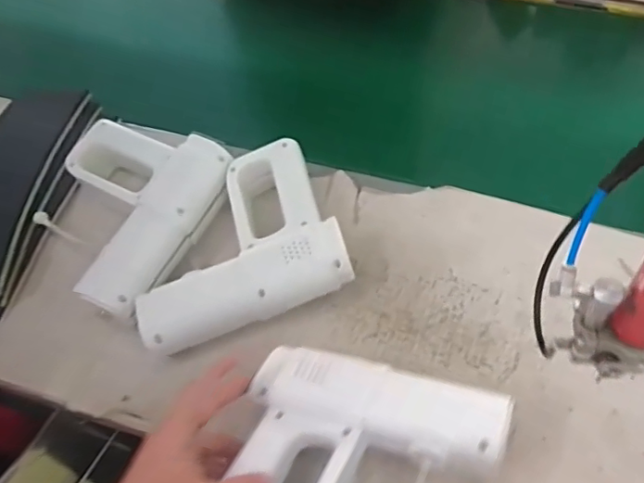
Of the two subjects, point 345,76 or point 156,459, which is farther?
point 345,76

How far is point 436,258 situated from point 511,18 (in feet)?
1.94

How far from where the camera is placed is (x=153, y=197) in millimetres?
618

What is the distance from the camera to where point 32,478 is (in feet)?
2.97

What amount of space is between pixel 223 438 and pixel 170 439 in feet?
0.21

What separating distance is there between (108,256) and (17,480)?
498 millimetres

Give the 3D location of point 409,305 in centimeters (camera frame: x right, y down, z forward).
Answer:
(9.2, 6.7, 56.8)

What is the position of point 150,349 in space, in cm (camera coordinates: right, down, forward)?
(-16.1, 10.3, 55.5)

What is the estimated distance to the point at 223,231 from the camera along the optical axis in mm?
651

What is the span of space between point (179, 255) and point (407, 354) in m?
0.27

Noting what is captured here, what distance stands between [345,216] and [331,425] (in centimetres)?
26.5

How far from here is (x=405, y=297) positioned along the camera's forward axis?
0.57 meters

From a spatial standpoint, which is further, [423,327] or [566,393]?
[423,327]

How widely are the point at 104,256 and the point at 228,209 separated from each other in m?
0.14

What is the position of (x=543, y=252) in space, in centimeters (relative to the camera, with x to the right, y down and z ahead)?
(22.9, 1.2, 54.6)

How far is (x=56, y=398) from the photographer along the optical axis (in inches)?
22.65

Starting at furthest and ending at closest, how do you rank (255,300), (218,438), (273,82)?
(273,82) > (255,300) > (218,438)

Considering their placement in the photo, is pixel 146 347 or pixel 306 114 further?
pixel 306 114

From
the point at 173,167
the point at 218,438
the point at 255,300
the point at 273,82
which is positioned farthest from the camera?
the point at 273,82

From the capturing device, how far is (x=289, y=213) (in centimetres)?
58.6

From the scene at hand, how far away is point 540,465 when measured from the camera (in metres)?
0.47

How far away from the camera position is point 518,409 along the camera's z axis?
1.615 ft

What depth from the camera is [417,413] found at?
439 mm
